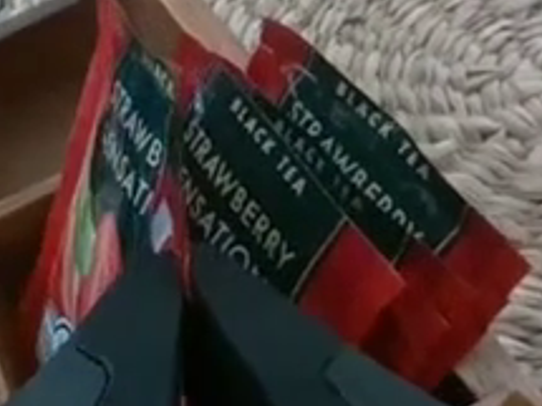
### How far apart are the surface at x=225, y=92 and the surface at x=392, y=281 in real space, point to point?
About 3.7 cm apart.

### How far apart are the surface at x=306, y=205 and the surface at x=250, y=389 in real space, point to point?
About 4.4 cm apart.

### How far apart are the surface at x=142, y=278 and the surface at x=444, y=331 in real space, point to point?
About 4.2 cm apart.

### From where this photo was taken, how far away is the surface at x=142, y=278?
Around 9.3 cm.

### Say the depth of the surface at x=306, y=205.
The surface at x=306, y=205 sits about 11.5 cm away.

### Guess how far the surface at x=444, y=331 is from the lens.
I'd say 11.4 cm.

